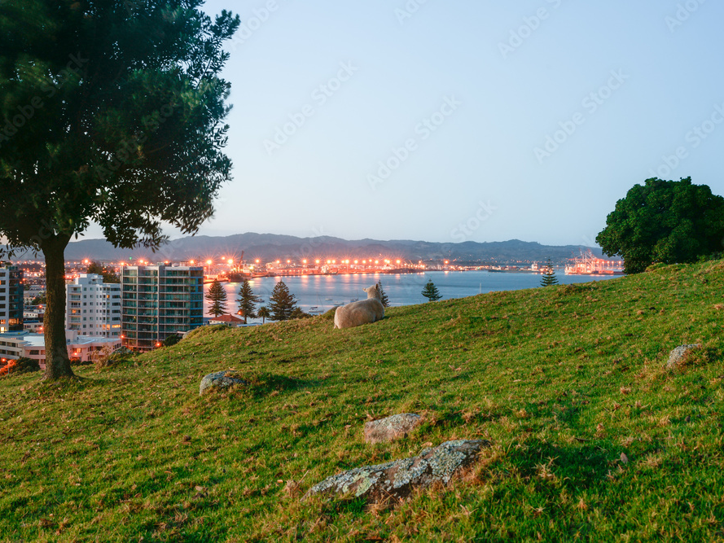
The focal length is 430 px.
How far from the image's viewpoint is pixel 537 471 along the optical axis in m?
4.96

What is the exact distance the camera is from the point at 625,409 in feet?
22.7

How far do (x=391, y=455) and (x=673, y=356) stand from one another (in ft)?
21.5

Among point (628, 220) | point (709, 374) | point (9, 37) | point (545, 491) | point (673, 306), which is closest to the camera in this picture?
point (545, 491)

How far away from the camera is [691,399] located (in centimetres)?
699

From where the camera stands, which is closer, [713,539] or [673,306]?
[713,539]

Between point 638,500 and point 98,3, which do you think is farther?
point 98,3

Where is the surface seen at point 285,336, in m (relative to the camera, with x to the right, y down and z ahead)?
(-4.10, 3.49, 23.08)

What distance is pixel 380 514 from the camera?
15.7 feet

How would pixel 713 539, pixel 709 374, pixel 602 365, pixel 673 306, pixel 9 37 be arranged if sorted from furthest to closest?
pixel 673 306 > pixel 9 37 > pixel 602 365 > pixel 709 374 > pixel 713 539

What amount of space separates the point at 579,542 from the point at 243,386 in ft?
30.7

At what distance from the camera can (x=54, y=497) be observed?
6.74m

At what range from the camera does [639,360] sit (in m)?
10.1

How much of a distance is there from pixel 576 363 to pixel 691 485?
270 inches

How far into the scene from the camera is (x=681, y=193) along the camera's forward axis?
126ft

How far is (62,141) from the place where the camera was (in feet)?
45.3

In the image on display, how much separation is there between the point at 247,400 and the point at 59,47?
1322 centimetres

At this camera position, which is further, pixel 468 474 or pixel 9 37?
pixel 9 37

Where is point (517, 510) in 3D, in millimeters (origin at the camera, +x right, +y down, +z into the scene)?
(1565, 2405, 4380)

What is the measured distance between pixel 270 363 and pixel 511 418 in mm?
11347

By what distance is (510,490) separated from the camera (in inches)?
183

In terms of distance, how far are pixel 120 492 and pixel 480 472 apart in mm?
5532

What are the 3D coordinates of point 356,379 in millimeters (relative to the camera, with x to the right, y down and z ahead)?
(-170, 3134, 12513)
